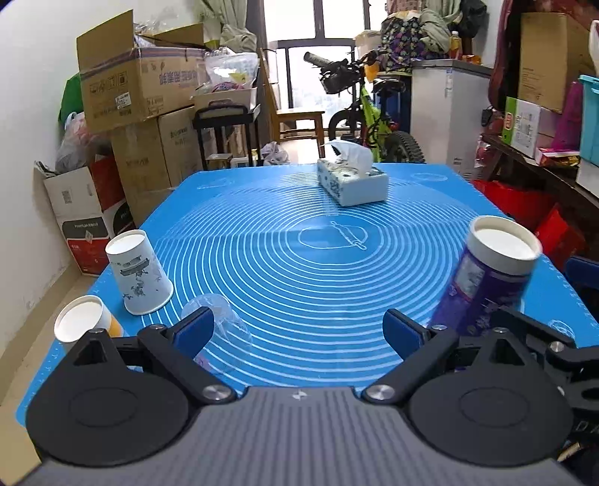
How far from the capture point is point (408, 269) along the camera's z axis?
31.1 cm

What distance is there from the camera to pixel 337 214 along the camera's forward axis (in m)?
0.43

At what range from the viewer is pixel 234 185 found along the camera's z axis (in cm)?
56.7

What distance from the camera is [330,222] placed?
1.359 feet

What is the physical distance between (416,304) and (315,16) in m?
3.09

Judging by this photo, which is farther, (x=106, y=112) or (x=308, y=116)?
(x=308, y=116)

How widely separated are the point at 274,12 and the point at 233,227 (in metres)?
2.72

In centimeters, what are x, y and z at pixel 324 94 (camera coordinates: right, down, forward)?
(26.1, -159.4, 266.3)

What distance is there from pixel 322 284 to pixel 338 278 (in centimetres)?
2.0

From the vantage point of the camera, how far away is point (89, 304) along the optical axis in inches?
6.62

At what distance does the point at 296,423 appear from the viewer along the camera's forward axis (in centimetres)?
5.0

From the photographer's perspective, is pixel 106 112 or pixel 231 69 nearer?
pixel 106 112

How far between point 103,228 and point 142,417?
1.08m

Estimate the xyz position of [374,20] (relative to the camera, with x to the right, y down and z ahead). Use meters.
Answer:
(0.778, -2.347, 2.150)

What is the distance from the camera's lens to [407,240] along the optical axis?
14.27 inches

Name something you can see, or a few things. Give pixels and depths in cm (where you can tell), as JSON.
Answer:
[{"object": "white printed paper cup", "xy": [139, 277], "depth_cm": 25.1}, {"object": "tissue box", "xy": [352, 181], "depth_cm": 42.9}, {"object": "clear plastic cup", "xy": [221, 318]}]

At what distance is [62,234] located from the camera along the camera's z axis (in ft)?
2.95

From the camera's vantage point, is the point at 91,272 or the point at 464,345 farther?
the point at 91,272
